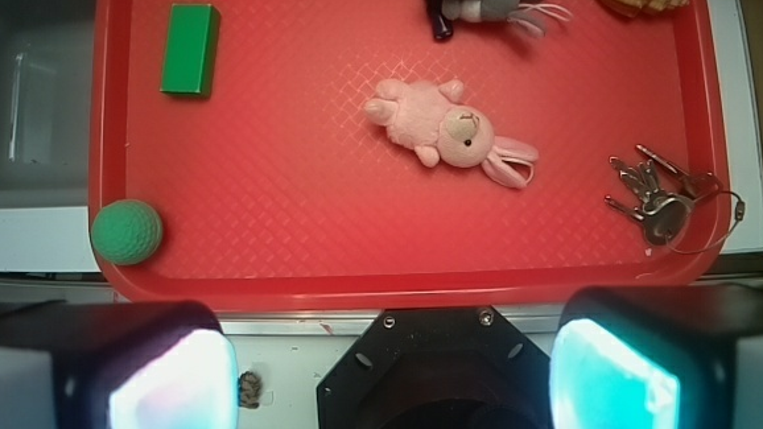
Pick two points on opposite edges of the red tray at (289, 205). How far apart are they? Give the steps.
Actual span ≈ 42.8 cm
Edges: (93, 92), (715, 69)
Span in the image = √((715 − 93)² + (92 − 69)²) = 622 px
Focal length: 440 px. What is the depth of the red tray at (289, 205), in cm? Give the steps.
Distance from the camera = focal length × actual span / span in the image = 440 × 42.8 / 622 = 30.3 cm
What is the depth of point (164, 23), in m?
0.321
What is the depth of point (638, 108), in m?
0.286
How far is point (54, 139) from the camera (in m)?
0.349
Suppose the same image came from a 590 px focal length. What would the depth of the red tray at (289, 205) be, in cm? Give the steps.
Distance from the camera = focal length × actual span / span in the image = 590 × 42.8 / 622 = 40.6 cm
